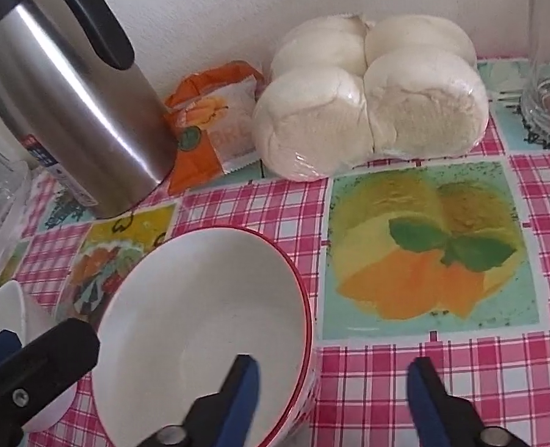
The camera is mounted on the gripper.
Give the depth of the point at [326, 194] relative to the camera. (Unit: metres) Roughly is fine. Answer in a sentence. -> Seen from the camera, the point at [326, 194] lies at a depth of 0.24 m.
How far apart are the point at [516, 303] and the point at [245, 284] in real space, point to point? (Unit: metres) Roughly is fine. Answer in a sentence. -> The point at [245, 284] lies at a distance from the point at [516, 303] of about 0.14 m.
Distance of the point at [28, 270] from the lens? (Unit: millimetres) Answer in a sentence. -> The camera is separated from the point at [28, 270] by 358 mm.
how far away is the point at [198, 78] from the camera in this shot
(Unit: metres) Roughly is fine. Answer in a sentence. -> The depth of the point at [198, 78] is 0.33 m.
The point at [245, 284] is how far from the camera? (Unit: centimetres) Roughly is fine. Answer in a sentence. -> The camera is separated from the point at [245, 284] by 20 cm.
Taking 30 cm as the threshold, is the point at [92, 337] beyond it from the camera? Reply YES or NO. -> NO
